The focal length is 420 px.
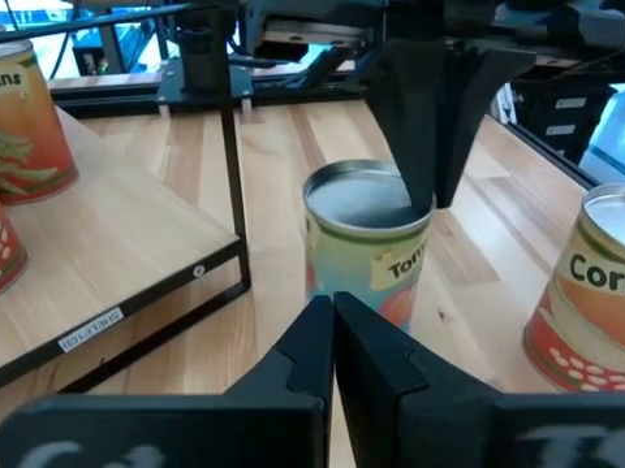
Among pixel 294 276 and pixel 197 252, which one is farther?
pixel 294 276

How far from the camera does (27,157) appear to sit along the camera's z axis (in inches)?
11.04

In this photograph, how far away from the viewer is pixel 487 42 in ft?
0.70

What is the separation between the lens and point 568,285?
0.713ft

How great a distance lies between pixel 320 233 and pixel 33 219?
0.21 m

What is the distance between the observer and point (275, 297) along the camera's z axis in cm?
29.1

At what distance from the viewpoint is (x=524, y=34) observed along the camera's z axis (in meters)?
0.21

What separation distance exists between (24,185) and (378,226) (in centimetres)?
25.1

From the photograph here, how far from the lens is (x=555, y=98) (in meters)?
0.63

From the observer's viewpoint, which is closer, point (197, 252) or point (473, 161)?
point (197, 252)

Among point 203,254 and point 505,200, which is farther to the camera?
point 505,200

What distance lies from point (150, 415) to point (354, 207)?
0.620ft

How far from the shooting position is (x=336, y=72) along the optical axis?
611mm

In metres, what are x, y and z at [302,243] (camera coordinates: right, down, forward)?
(-0.008, 0.008, 0.338)

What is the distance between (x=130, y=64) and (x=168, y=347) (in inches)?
76.89

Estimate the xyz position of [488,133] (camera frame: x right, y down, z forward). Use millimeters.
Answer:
(207, -119, 507)

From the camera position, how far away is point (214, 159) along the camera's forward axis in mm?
449
